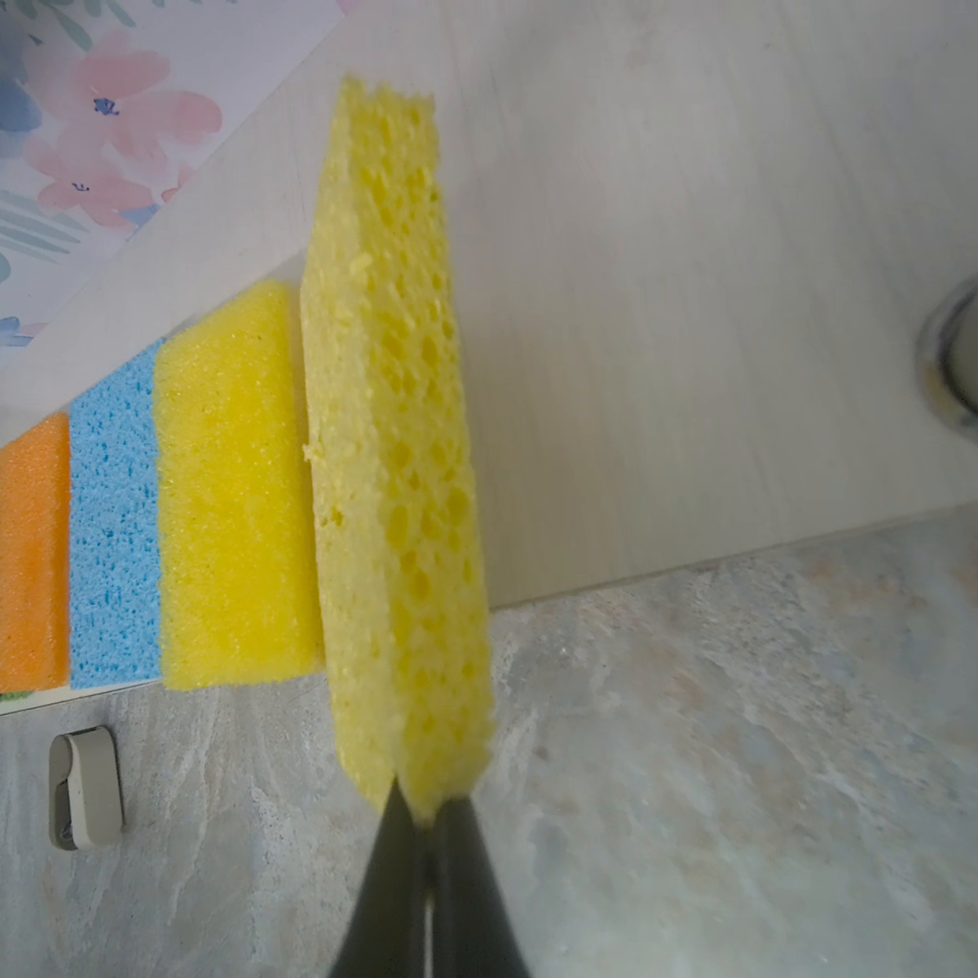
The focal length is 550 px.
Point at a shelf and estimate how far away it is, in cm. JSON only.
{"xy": [703, 339], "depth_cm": 11.8}
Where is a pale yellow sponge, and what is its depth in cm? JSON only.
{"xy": [399, 473], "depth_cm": 8.2}
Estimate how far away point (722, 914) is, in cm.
16.1
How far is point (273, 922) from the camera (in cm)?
26.1
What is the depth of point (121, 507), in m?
0.219
